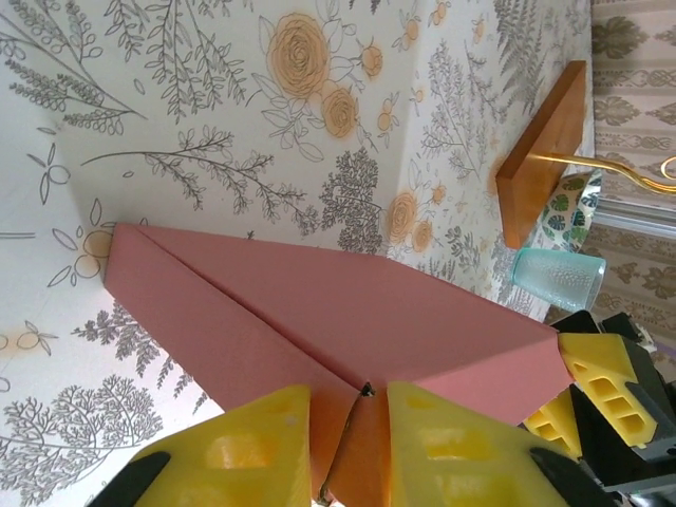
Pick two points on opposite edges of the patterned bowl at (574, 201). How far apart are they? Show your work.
Actual span ≈ 9.5 cm
Edges: (557, 245), (581, 174)
Apparent span = √((581 - 557)² + (245 - 174)²) = 75 px
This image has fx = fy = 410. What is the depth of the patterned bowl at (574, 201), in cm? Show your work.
Depth = focal length × actual span / apparent span = 410 × 9.5 / 75 = 51.9 cm
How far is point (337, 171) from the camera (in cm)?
25.2
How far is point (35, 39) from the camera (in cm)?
13.1
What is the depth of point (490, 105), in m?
0.38
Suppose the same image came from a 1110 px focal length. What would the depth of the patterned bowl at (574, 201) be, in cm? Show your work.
Depth = focal length × actual span / apparent span = 1110 × 9.5 / 75 = 140.6 cm
